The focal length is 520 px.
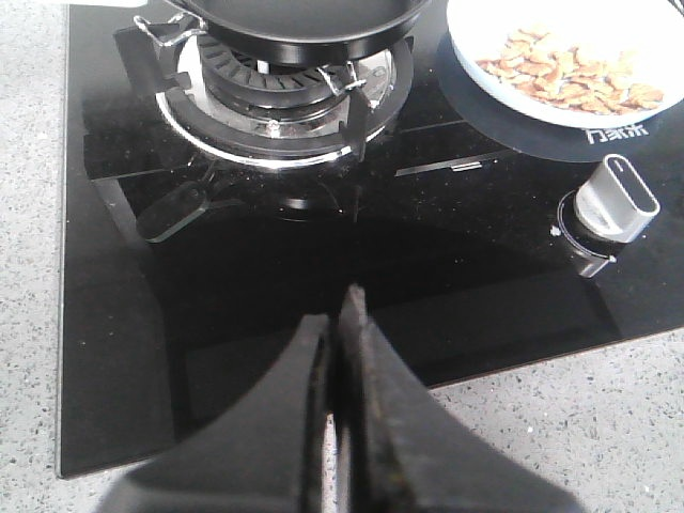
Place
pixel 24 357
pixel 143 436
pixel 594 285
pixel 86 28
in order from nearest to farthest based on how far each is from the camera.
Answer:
pixel 143 436
pixel 24 357
pixel 594 285
pixel 86 28

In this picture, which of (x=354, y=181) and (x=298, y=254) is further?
(x=354, y=181)

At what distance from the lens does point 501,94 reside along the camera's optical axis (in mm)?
356

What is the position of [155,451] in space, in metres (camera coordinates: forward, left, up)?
(0.247, 0.088, -0.102)

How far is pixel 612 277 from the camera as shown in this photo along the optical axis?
0.307 m

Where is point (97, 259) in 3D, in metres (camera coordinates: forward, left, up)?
(0.298, 0.139, -0.015)

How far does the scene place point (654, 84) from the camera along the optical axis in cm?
37.4

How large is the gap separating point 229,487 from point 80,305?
0.265 metres

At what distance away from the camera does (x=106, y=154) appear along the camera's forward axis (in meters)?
0.339

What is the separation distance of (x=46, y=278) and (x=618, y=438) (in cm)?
31.2

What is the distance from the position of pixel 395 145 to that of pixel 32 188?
0.231 meters

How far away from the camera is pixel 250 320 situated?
0.927 feet

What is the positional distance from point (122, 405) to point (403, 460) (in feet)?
0.763

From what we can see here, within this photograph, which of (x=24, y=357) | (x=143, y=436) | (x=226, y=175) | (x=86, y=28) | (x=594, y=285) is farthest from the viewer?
(x=86, y=28)

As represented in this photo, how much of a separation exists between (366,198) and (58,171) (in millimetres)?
195

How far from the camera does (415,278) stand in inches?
11.84

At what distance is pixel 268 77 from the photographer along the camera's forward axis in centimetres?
33.3

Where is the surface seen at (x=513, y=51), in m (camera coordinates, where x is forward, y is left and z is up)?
(0.391, -0.126, 0.134)

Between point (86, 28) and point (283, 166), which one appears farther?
point (86, 28)

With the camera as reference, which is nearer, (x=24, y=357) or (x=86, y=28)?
(x=24, y=357)

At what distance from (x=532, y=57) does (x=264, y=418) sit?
0.380 meters

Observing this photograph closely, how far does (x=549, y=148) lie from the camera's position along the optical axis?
1.180 feet

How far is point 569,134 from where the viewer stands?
0.367 metres
